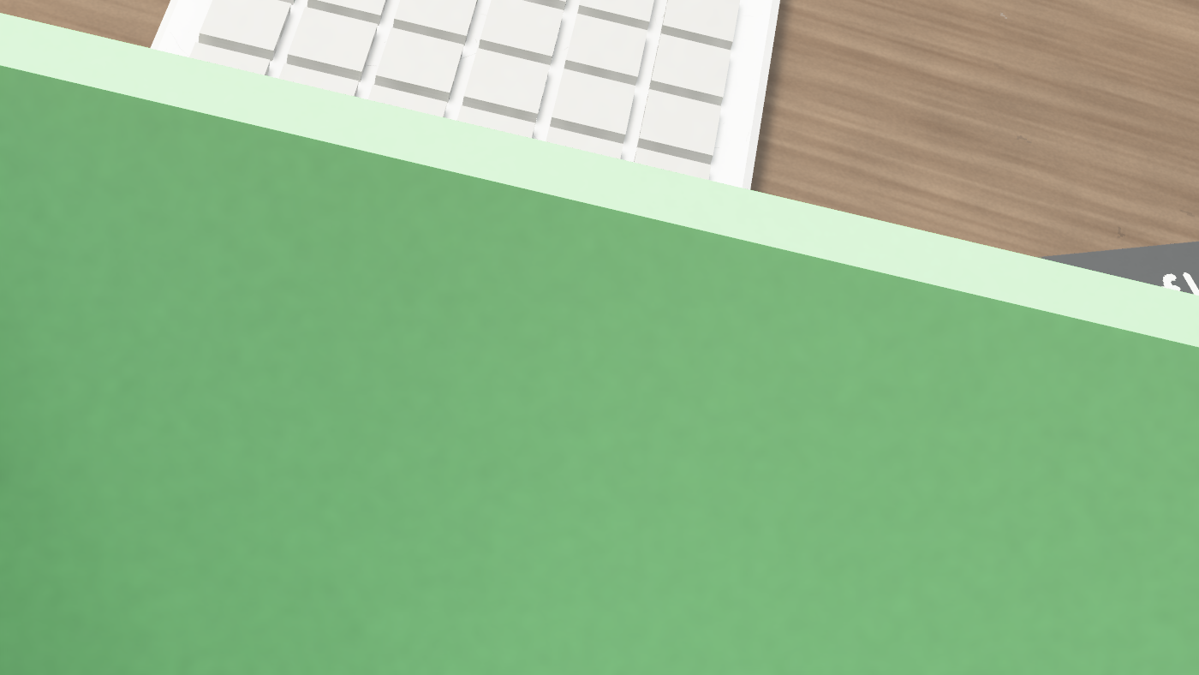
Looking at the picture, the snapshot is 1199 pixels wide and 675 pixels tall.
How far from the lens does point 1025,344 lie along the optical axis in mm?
224

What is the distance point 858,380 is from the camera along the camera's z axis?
23.1 centimetres

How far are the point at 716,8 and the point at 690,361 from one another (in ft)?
1.111

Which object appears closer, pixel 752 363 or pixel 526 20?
pixel 752 363

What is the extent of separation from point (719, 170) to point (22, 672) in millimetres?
272

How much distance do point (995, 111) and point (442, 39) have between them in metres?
0.134

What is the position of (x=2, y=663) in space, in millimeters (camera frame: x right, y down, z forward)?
(-68, 37, 284)

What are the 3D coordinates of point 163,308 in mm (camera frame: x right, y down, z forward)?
(-41, -3, 237)

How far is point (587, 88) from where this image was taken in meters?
0.536

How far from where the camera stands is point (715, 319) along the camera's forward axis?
0.746 feet

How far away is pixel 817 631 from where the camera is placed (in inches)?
10.17

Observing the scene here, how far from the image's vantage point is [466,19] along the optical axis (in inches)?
21.42

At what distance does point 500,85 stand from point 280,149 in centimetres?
31.4

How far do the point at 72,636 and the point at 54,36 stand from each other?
0.273 ft

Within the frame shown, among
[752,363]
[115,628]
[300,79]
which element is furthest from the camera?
[300,79]

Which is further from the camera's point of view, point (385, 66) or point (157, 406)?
point (385, 66)

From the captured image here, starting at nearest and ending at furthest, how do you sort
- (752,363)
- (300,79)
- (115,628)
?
(752,363), (115,628), (300,79)

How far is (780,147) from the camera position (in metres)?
0.560

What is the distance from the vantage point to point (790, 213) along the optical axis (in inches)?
8.79

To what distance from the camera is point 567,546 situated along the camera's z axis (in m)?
0.254

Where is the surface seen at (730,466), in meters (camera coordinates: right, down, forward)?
(0.013, 0.012, 0.242)

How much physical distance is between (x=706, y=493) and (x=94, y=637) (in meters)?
0.076
